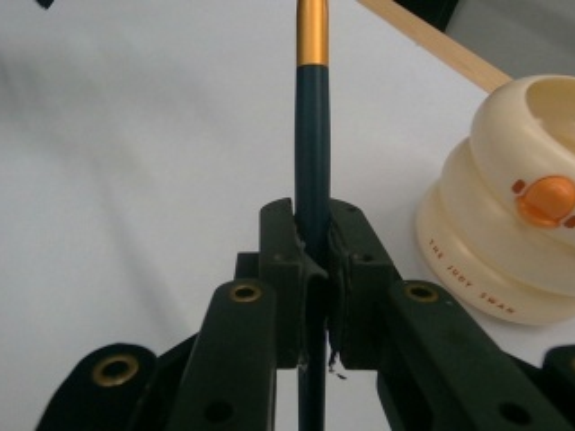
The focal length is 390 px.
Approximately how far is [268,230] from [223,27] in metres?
0.348

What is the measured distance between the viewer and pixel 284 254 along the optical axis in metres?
0.079

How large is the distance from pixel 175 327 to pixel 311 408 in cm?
11.2

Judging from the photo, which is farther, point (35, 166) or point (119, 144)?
point (119, 144)

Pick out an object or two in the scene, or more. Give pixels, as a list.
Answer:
- gold band (313,33)

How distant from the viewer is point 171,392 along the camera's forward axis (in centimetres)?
6.3

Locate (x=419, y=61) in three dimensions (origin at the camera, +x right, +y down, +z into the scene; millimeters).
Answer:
(132, -154, 394)

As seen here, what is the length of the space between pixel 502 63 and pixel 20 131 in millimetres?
1785

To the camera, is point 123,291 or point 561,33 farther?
point 561,33

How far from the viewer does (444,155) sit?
30.4 cm

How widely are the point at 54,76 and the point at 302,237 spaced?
0.292 metres

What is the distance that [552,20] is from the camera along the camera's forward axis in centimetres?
140.5

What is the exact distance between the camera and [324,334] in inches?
3.47

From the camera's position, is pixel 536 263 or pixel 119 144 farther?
pixel 119 144

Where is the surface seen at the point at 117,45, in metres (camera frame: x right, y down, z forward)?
(-0.146, -0.146, 0.329)

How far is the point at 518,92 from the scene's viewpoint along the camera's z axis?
0.180 metres

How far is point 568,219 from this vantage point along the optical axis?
6.03 inches

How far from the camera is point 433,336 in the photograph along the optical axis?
0.200 feet
